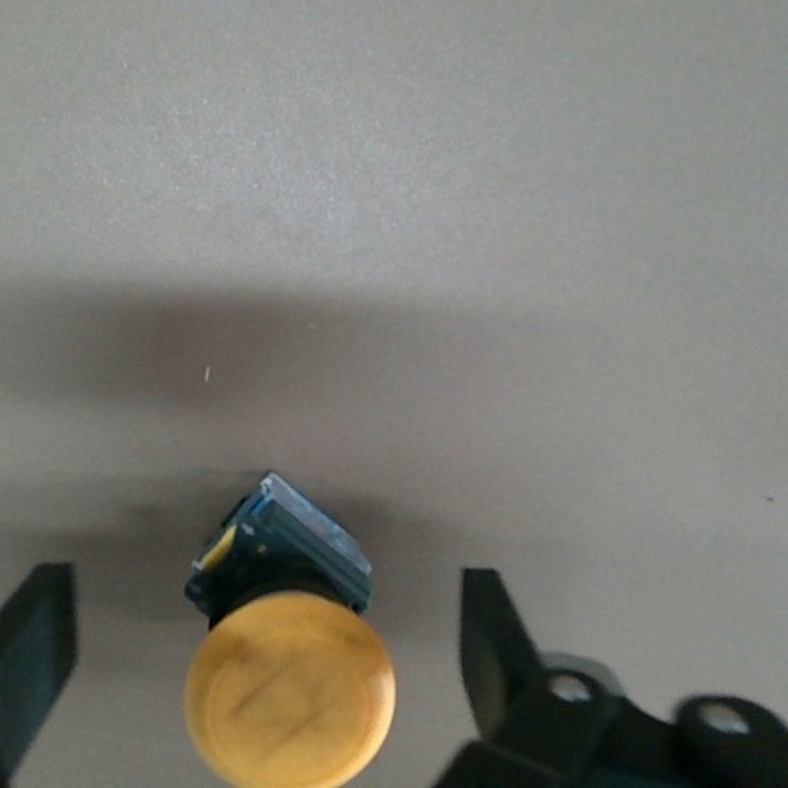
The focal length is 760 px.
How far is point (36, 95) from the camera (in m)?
0.199
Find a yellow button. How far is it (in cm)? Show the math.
Position in the image: (291, 679)
Endpoints: (187, 689), (394, 689)
Size in pixels = 394 − 187 = 207 px
Physical size ≈ 3.7 cm
Distance = focal length × physical size ÷ size in pixels = 760 × 3.7 ÷ 207 = 13.6 cm
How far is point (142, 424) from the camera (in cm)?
20.8
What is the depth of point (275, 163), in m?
0.206
